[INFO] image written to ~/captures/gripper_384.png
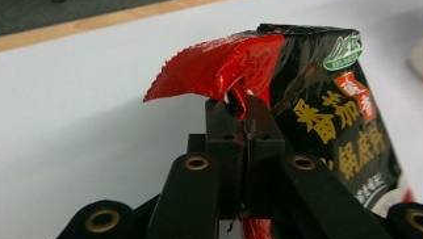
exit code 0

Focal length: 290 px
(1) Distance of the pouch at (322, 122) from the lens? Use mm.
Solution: Roughly 133mm from the viewpoint.
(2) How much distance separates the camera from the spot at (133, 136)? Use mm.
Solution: 208mm.
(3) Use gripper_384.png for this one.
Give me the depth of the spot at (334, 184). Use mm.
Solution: About 66mm from the camera.
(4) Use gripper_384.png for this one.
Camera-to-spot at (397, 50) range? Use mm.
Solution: Its depth is about 307mm.
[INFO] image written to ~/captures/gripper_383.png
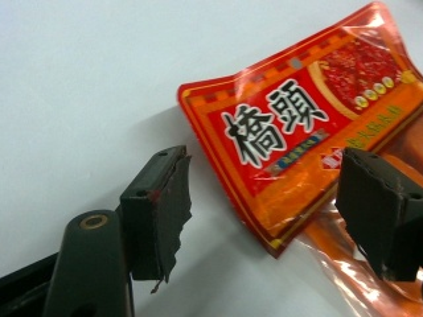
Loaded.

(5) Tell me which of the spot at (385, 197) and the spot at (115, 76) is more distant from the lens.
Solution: It would be the spot at (115, 76).
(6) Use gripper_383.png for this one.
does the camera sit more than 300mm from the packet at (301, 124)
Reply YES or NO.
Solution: NO.
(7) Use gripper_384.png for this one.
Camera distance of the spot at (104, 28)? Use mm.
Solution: Somewhere near 257mm.
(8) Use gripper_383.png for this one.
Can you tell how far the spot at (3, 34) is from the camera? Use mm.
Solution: About 174mm from the camera.
